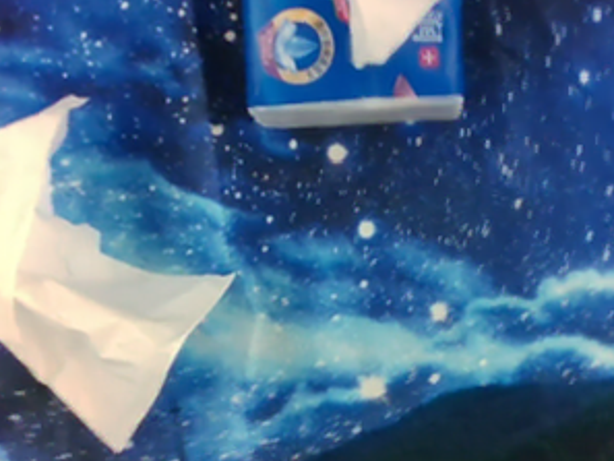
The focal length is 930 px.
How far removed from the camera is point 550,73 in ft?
1.43

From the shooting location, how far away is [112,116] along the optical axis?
45.2 cm

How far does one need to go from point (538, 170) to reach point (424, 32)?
9.1 cm

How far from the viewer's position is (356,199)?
0.44 m

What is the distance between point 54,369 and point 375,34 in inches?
8.58

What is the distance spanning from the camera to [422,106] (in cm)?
40.2

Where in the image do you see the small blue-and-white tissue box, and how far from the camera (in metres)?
(354, 11), 0.383 metres

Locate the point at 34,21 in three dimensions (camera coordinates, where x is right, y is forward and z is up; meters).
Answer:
(-0.128, 0.456, 0.098)

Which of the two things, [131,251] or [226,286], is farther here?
[131,251]

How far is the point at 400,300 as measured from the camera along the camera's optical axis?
0.44 metres

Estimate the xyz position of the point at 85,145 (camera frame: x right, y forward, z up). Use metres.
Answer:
(-0.105, 0.453, 0.040)

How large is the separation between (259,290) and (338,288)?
1.47 inches

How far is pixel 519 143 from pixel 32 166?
21.9 centimetres

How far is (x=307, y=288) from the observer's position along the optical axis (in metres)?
0.44

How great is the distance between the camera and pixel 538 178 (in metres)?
0.43

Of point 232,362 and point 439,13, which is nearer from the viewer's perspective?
point 439,13

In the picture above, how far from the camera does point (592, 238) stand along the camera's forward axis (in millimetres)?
431

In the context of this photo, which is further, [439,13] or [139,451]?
[139,451]
